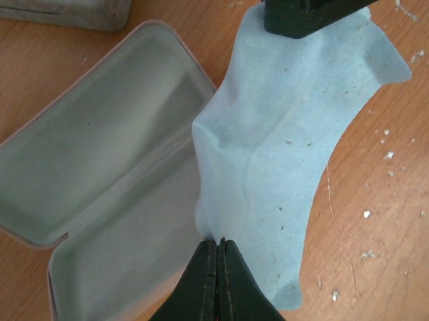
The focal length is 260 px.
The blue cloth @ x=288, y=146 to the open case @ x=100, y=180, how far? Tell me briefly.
Close to 13.0 cm.
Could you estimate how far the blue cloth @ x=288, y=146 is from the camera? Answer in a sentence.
It's about 11.2 cm away.
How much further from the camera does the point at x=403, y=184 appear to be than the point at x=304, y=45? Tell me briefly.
Estimated 7.2 cm.
